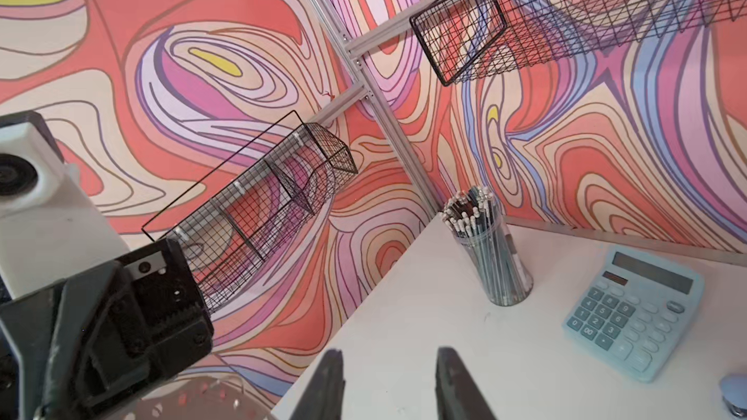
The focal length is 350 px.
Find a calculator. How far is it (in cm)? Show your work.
Location: (630, 319)
Edge pixels: (603, 360), (666, 260)
Apparent size = √((666 - 603)² + (360 - 260)²) = 118 px
Real size ≈ 15.4 cm
Distance = focal length × real size / apparent size = 350 × 15.4 / 118 = 45.7 cm
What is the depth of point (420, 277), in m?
0.79
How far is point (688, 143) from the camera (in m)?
0.46
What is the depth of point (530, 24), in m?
0.51
